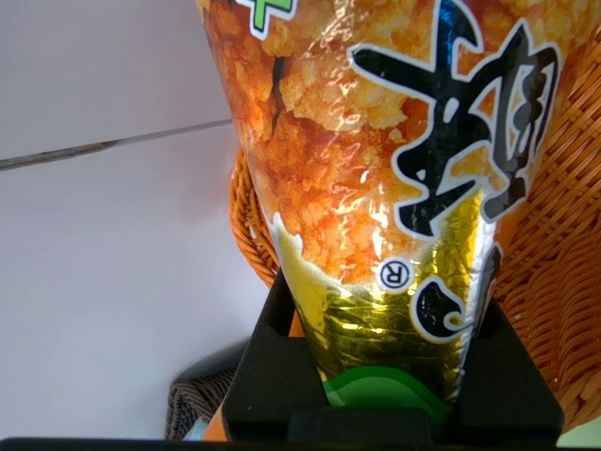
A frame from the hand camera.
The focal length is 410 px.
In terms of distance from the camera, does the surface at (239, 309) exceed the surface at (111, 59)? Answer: Yes
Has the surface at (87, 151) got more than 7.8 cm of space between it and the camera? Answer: Yes
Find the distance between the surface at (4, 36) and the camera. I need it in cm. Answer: Approx. 13.4 cm
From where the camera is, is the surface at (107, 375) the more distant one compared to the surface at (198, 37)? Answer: Yes
